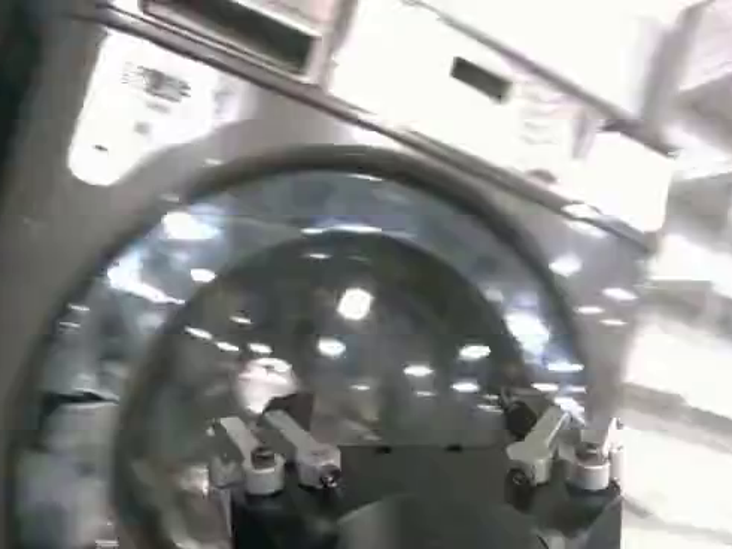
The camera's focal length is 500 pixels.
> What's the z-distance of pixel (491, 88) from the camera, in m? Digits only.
0.482
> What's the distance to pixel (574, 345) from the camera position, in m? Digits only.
0.544
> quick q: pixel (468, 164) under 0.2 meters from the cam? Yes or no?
No
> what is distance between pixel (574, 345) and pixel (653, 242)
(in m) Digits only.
0.154
